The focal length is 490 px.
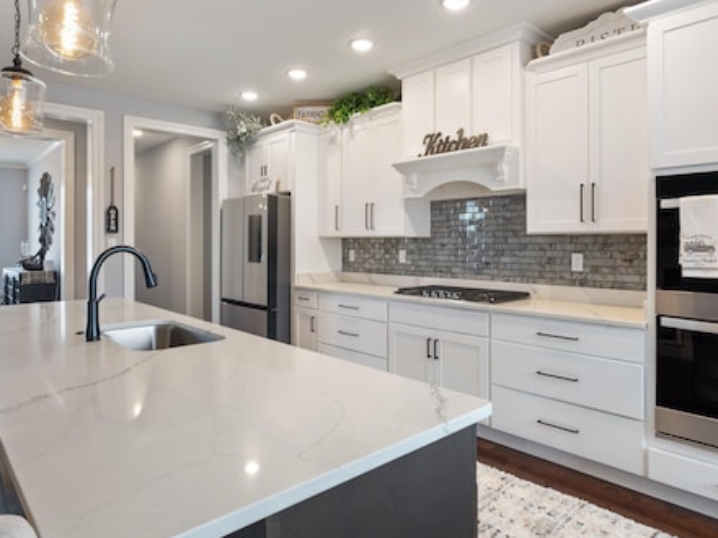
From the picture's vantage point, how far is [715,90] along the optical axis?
2031 millimetres

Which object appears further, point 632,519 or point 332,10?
point 332,10

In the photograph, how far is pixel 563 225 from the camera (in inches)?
109

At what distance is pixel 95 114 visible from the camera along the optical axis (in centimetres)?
410

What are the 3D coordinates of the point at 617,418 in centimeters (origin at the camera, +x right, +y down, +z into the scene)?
(126, 72, 238)

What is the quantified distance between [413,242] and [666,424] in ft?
7.32

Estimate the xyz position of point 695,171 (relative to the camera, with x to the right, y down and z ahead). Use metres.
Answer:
(1.48, -0.43, 2.09)

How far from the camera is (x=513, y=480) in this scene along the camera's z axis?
250 cm

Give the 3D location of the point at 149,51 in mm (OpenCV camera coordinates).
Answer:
(-1403, -1462, 3233)

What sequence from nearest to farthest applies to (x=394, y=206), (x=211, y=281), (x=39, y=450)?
(x=39, y=450) → (x=394, y=206) → (x=211, y=281)

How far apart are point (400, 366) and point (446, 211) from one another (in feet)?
4.05

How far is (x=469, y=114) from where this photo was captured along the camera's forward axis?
317cm

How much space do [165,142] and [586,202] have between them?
17.1 ft

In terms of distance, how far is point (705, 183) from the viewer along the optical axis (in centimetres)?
206

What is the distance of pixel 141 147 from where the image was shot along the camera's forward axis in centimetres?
660

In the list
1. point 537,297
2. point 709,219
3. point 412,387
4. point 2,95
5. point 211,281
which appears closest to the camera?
point 412,387

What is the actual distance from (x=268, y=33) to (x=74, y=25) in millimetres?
1476

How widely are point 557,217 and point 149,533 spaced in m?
2.68

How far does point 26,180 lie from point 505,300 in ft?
27.1

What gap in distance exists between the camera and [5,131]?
249cm

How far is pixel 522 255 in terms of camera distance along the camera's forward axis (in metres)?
3.27

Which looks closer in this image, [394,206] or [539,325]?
[539,325]
